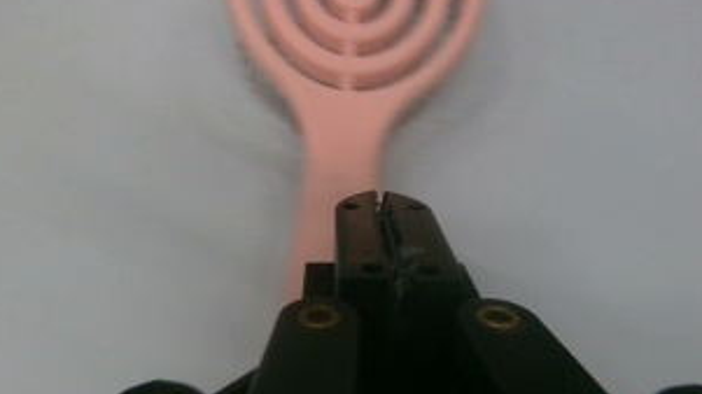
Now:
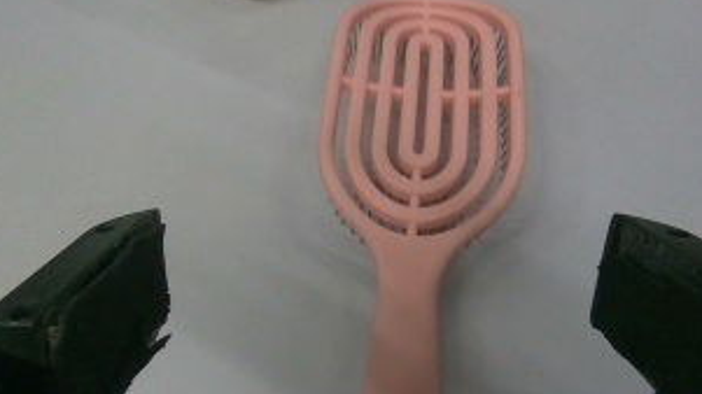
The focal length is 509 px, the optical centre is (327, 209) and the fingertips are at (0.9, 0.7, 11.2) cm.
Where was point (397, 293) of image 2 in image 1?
[329, 158]
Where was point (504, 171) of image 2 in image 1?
[458, 14]
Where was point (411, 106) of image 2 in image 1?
out of view
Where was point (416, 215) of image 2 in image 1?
[352, 66]
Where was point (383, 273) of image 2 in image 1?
[312, 135]
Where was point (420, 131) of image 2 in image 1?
out of view
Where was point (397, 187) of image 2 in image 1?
[328, 32]
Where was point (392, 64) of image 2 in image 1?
out of view
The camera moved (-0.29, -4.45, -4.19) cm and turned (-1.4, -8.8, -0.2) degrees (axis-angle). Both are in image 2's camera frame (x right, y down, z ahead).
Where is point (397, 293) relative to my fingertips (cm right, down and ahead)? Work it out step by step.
In image 1: (329, 158)
Lens distortion: small
Corrected for the turn = (329, 158) rotated by (1.4, 8.8, 0.2) degrees = (408, 145)
Disparity in y = 145 - 293 = -148 px
Pixels from centre = 145 - 209 = -64 px
Depth = (focal length * move down - pixels from centre * move ahead) / disparity = (509 * (-4.45) - (-64) * (-4.19)) / (-148) = (-2265.05 - 268.16) / (-148) = -2533.21 / (-148) = 17.1 cm
Right of the camera = (x - centre x) * depth / focal length = (397 - 327) * 17.1 / 509 = 2.4 cm
Down from the camera = (y - centre y) * depth / focal length = (293 - 209) * 17.1 / 509 = 2.8 cm
From the fingertips = (right, down, depth) - fingertips = (2.4, 2.8, 17.1) - (0.9, 0.7, 11.2) = (1.5, 2.1, 5.9) cm
Between the fingers? no
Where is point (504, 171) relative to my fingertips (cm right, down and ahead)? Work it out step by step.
In image 1: (458, 14)
Lens distortion: small
Corrected for the turn = (458, 14) rotated by (1.4, 8.8, 0.2) degrees = (548, -11)
Disparity in y = -11 - 171 = -182 px
Pixels from centre = -11 - 209 = -220 px
Depth = (focal length * move down - pixels from centre * move ahead) / disparity = (509 * (-4.45) - (-220) * (-4.19)) / (-182) = (-2265.05 - 921.8) / (-182) = -3186.85 / (-182) = 17.5 cm
Right of the camera = (x - centre x) * depth / focal length = (504 - 327) * 17.5 / 509 = 6.1 cm
Down from the camera = (y - centre y) * depth / focal length = (171 - 209) * 17.5 / 509 = -1.3 cm
From the fingertips = (right, down, depth) - fingertips = (6.1, -1.3, 17.5) - (0.9, 0.7, 11.2) = (5.2, -2.0, 6.3) cm
Between the fingers? no
